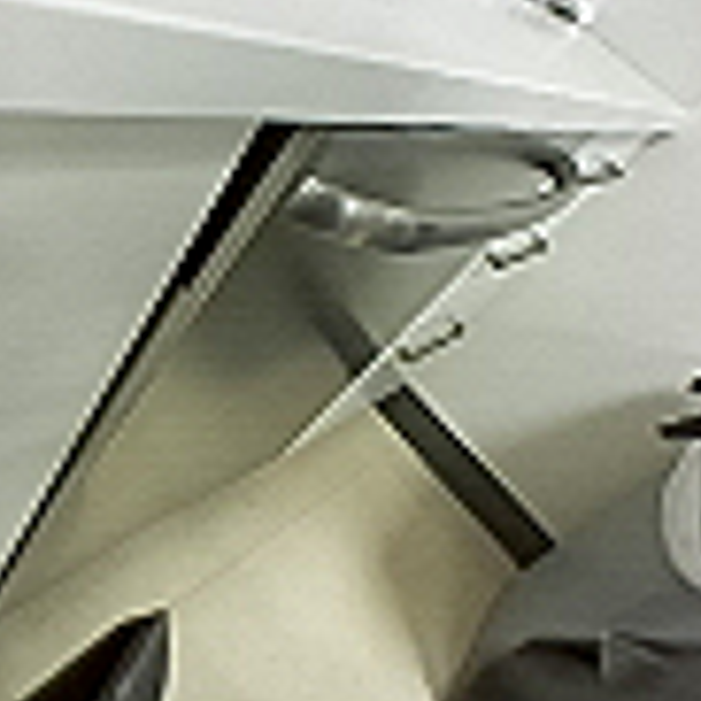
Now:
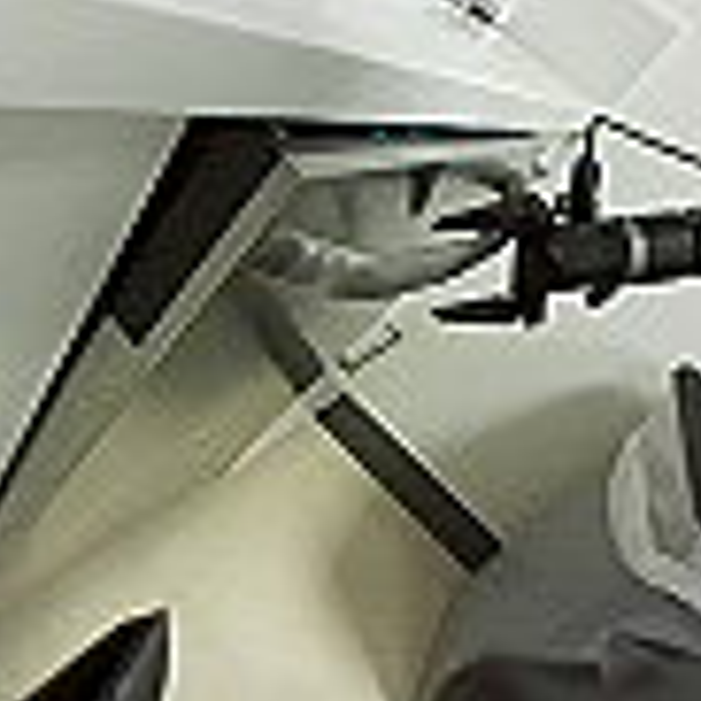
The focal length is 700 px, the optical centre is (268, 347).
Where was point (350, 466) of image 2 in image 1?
[407, 456]
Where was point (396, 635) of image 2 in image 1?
[442, 621]
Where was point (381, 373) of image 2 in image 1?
[442, 366]
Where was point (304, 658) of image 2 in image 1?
[349, 633]
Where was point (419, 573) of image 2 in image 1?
[470, 565]
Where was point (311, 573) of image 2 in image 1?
[362, 554]
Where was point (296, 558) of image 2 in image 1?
[348, 539]
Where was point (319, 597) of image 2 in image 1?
[368, 577]
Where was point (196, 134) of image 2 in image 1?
[267, 134]
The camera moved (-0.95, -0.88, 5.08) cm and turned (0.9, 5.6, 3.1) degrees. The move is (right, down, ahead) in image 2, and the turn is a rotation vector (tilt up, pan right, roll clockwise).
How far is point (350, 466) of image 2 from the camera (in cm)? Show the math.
Match in image 1: (407, 456)
Lens distortion: small
Without the rotation = (407, 456) rotated by (-0.9, -5.6, -3.1) degrees = (343, 460)
Disparity in x = 343 - 350 = -7 px, too small to triangulate
Depth by eye: about 165.4 cm
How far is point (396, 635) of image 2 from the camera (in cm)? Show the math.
Match in image 1: (442, 621)
Lens distortion: small
Without the rotation = (442, 621) rotated by (-0.9, -5.6, -3.1) degrees = (386, 620)
Disparity in y = 620 - 635 = -15 px
Pixels from centre = 620 - 347 = 273 px
Depth = (focal length * move down - pixels from centre * move ahead) / disparity = (700 * (-0.88) - 273 * 5.08) / (-15) = (-616 - 1386.84) / (-15) = -2002.84 / (-15) = 133.5 cm
